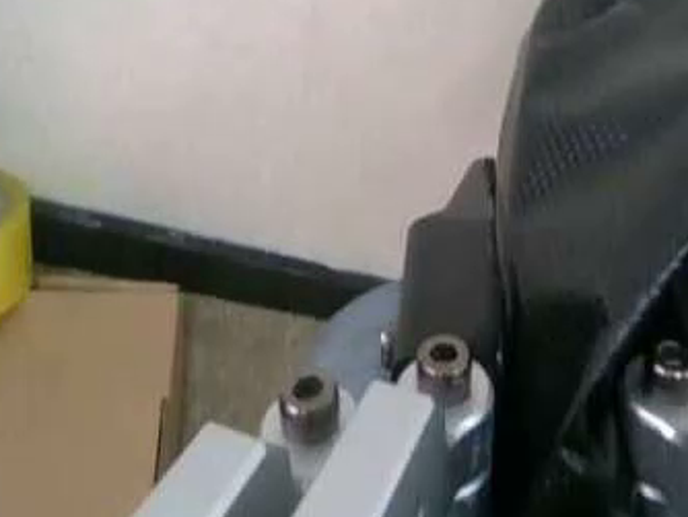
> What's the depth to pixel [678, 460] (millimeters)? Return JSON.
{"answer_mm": 84}
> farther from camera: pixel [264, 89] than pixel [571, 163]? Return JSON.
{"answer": true}
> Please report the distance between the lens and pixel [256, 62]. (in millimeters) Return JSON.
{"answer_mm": 437}
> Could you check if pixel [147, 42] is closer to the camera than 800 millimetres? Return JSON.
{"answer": true}
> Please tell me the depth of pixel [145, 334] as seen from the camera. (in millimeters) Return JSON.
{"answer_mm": 497}
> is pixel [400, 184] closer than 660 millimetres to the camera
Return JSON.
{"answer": true}
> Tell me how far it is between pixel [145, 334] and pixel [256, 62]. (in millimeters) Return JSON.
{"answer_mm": 167}
